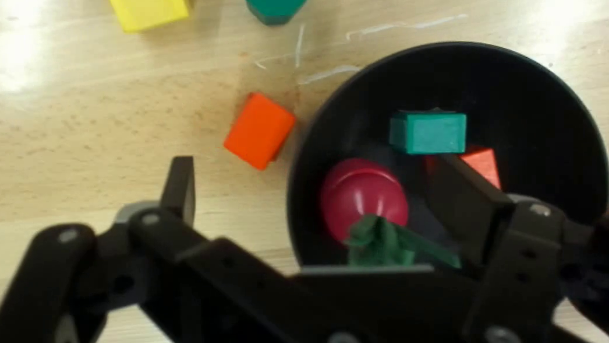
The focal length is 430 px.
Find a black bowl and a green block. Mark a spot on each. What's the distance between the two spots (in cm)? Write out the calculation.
Black bowl: at (468, 77), depth ≈ 25.2 cm
Green block: at (427, 133), depth ≈ 25.2 cm
Difference across the image ≈ 4.1 cm
Depth difference = 25.2 - 25.2 = 0.0 cm
Straight-line distance = √(difference across the image² + depth difference²) = √(4.1² + 0.0²) = 4.1 cm
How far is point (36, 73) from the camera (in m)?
0.288
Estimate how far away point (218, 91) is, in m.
0.287
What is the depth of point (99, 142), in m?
0.295
